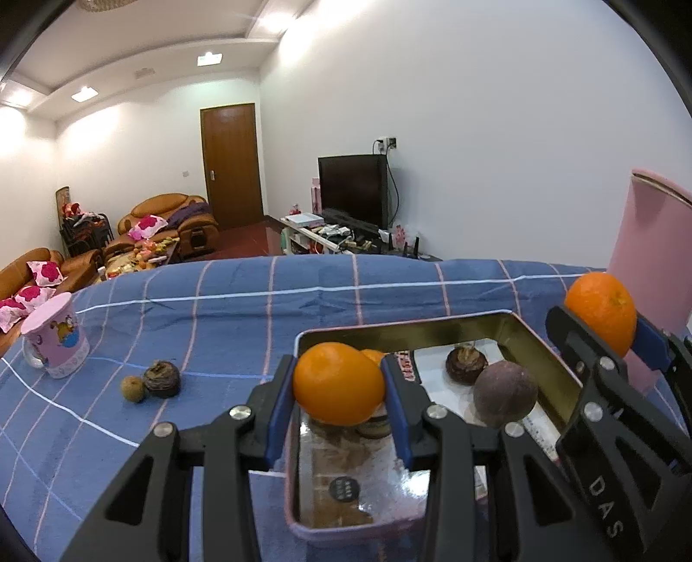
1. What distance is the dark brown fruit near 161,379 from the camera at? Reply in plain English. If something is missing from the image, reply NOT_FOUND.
Depth: 0.190 m.
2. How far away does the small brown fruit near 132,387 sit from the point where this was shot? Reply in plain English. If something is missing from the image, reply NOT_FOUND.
I'd estimate 0.176 m.
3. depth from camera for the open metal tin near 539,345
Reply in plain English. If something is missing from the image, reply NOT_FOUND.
It's roughly 0.171 m from the lens.
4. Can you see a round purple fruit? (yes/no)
yes
